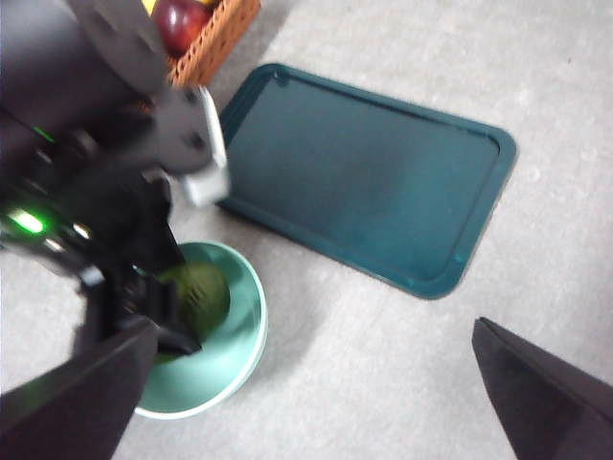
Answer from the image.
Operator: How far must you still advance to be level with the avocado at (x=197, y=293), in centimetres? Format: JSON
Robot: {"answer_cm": 14.7}
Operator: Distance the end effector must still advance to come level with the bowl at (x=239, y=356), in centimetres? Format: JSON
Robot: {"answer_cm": 17.0}
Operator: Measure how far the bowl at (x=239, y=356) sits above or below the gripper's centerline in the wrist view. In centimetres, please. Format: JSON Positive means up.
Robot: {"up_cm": -13.9}
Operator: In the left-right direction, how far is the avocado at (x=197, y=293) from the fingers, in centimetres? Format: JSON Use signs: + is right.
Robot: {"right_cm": -7.7}
